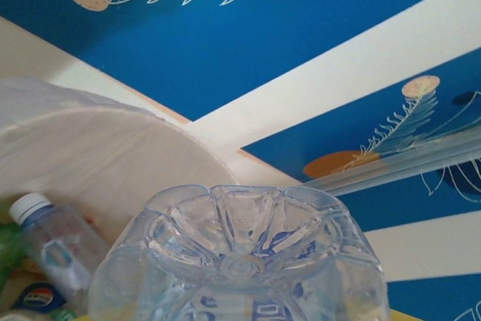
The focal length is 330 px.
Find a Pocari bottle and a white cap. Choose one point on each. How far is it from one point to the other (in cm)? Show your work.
Pocari bottle: pixel (61, 243), depth ≈ 29.6 cm
White cap: pixel (32, 201), depth ≈ 29.2 cm
Gap across the image ≈ 4.5 cm
Depth gap = 29.6 - 29.2 = 0.4 cm
Straight-line distance = √(gap across the image² + depth gap²) = √(4.5² + 0.4²) = 4.5 cm
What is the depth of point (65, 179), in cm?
27.8
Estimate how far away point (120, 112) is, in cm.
20.6
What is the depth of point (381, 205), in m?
0.724
